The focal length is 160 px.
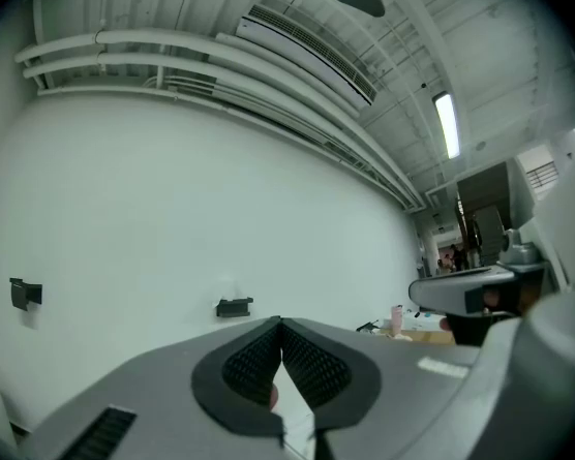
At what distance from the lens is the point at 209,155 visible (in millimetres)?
942

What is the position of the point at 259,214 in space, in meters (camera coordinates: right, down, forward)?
(-0.189, -0.105, 1.027)

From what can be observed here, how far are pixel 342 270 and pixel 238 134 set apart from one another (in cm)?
146.7

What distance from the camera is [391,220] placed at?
8.085 ft

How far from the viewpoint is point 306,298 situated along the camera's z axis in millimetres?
1036

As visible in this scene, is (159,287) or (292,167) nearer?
(159,287)

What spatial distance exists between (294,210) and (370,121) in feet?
5.442

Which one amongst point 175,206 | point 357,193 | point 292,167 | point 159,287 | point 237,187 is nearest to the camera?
point 159,287

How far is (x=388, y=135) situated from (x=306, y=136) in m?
1.235

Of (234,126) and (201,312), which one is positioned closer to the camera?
(201,312)

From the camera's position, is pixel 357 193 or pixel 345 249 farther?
pixel 357 193

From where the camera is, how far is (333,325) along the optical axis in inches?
43.36

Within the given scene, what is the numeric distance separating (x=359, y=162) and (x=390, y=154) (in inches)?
28.89

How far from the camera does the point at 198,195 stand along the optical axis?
82.5 centimetres

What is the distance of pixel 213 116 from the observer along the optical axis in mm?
1063

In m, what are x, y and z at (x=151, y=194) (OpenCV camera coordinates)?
(-0.735, -0.204, 0.670)

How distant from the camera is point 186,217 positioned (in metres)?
0.755

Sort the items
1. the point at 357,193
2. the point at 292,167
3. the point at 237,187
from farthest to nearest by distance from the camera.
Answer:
the point at 357,193 → the point at 292,167 → the point at 237,187

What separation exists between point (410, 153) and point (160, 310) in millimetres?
3388

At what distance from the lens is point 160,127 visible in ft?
2.576

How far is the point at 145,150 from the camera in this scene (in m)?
0.694

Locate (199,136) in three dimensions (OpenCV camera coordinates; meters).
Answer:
(-0.620, -0.681, 0.937)

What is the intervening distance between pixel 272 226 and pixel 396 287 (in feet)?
6.915
